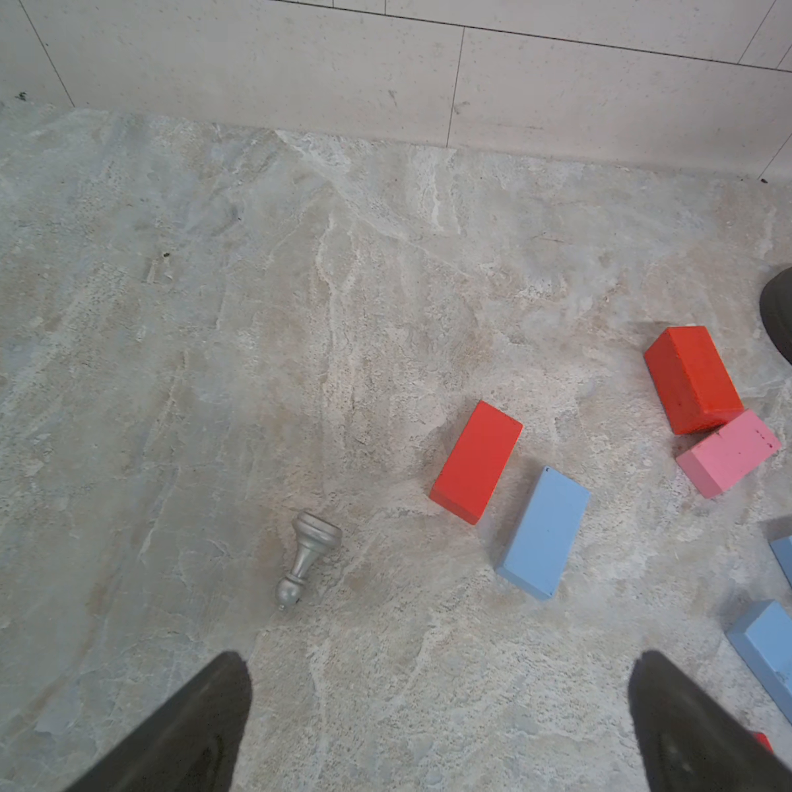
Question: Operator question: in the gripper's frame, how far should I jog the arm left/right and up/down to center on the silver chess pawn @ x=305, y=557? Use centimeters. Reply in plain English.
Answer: It's 6.3 cm left and 5.9 cm down.

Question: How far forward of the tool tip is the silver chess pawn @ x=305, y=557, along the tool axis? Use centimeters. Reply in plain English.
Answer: About 9.1 cm.

